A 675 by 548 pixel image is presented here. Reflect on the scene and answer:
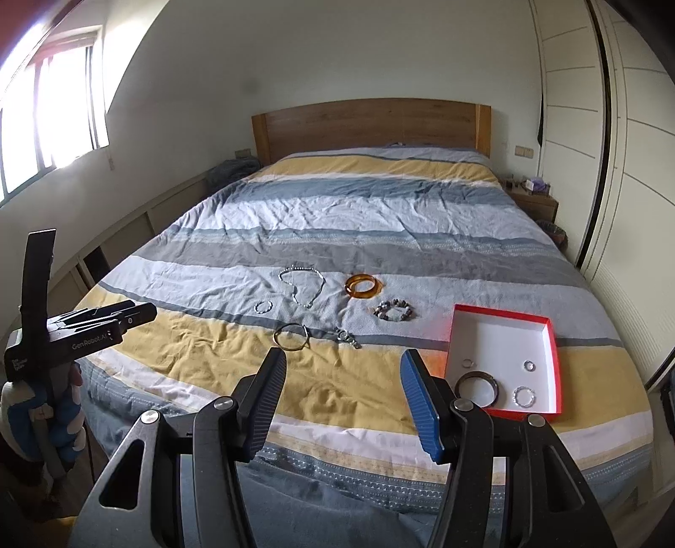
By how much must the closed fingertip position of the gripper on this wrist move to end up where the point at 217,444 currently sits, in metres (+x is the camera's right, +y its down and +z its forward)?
(-0.038, 0.010, -0.070)

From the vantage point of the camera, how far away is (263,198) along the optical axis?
1235 millimetres

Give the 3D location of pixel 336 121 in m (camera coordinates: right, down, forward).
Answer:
(-0.050, -1.244, 1.663)

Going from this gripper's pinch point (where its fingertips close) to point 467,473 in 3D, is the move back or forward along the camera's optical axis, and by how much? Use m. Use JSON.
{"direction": "back", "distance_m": 0.079}

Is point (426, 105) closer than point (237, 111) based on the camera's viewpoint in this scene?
Yes

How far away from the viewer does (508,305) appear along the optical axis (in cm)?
47.5

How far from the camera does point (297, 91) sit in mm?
1583

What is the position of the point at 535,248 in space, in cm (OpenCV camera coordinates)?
(61.2, -12.5, 65.6)

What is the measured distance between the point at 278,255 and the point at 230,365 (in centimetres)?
39.0

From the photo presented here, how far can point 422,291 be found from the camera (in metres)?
0.54

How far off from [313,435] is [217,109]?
2.51 metres

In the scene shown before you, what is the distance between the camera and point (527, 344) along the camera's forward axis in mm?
393

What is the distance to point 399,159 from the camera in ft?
4.73

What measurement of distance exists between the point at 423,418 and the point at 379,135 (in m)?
1.98

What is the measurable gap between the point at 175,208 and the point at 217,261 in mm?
1385

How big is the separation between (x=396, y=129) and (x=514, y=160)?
988 mm

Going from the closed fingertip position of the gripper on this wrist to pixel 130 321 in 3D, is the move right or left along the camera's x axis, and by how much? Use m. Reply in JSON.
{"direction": "left", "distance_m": 0.196}

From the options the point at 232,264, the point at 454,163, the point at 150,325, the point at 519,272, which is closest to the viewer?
the point at 150,325

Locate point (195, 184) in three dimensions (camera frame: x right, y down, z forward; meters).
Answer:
(-1.228, -0.853, 1.794)

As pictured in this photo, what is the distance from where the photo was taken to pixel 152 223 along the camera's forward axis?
1463mm

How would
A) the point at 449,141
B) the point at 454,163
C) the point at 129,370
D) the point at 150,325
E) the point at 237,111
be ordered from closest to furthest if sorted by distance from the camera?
the point at 129,370
the point at 150,325
the point at 454,163
the point at 449,141
the point at 237,111

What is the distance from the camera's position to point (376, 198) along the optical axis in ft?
3.48

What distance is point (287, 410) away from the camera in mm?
359

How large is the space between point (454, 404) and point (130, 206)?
1961 millimetres

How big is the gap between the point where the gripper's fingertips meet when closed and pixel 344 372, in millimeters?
295

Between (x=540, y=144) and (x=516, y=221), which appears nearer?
(x=516, y=221)

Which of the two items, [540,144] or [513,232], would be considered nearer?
[513,232]
